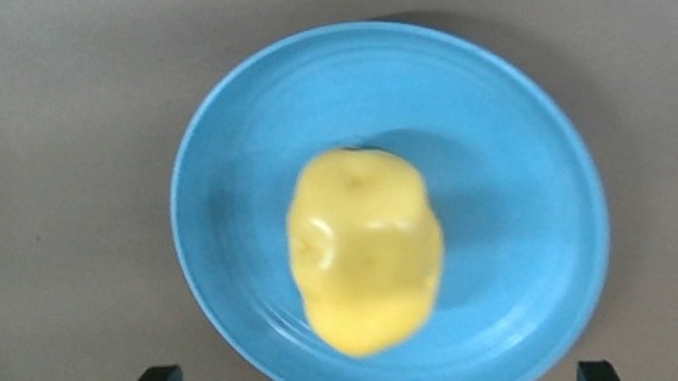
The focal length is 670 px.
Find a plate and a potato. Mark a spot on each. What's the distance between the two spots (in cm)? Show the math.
Plate: at (525, 166), depth ≈ 29.5 cm
Potato: at (363, 247), depth ≈ 27.5 cm
Offset across the image ≈ 7.7 cm
Depth offset = 29.5 - 27.5 = 2.0 cm
Straight-line distance = sqrt(offset across the image^2 + depth offset^2) = sqrt(7.7^2 + 2.0^2) = 8.0 cm
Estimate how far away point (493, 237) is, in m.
0.311
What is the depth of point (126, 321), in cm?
37.0
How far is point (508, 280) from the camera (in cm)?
31.7
